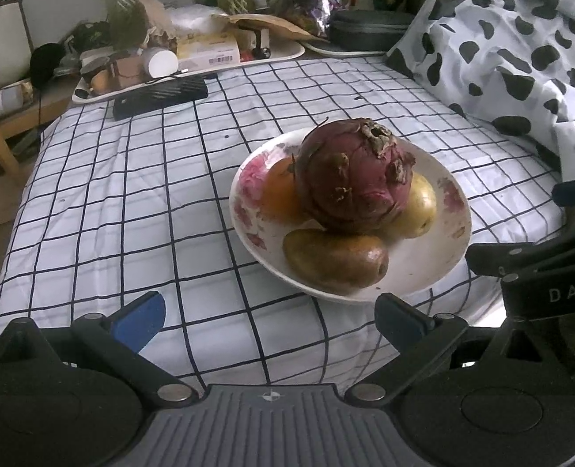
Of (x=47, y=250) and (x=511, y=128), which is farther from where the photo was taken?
(x=511, y=128)

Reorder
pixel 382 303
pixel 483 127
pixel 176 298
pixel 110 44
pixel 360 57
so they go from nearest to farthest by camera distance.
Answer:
pixel 382 303
pixel 176 298
pixel 483 127
pixel 360 57
pixel 110 44

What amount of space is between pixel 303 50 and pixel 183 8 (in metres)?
0.279

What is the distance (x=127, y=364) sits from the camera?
6.9 centimetres

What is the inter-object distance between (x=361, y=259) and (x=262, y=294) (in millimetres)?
77

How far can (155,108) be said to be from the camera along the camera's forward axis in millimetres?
419

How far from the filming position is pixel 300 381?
220 millimetres

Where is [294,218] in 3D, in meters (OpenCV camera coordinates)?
(0.006, -0.011, 0.252)

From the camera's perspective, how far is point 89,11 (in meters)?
0.765

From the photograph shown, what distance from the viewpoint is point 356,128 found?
0.588 ft

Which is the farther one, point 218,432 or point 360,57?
point 360,57

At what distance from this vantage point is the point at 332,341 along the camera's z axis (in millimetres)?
220

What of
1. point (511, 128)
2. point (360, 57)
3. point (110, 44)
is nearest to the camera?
point (511, 128)

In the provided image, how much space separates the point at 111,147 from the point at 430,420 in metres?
0.422

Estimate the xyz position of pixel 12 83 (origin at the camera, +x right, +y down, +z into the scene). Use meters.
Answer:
(-0.805, -0.436, 0.633)

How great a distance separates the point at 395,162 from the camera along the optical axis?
0.573 ft

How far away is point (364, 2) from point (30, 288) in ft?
2.781

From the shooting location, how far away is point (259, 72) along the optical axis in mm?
489

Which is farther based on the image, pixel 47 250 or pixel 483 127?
pixel 483 127

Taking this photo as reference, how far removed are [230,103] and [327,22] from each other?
29.0 cm

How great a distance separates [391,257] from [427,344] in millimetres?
171

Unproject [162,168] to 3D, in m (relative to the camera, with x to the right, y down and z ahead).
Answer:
(-0.133, -0.069, 0.330)

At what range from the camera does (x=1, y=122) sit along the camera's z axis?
0.614 m
